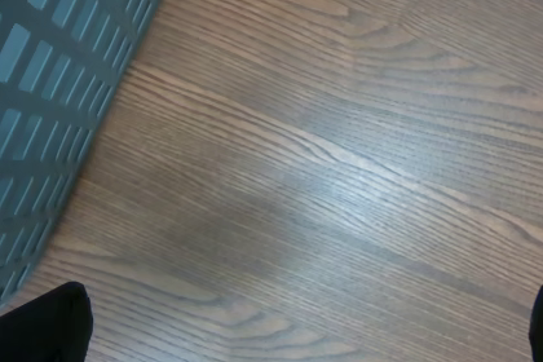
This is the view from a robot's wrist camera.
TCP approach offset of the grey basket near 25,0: 4.6 inches
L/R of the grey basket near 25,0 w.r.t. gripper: Left
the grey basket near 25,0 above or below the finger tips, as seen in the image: Above
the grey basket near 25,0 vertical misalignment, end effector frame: Up 2.2 inches
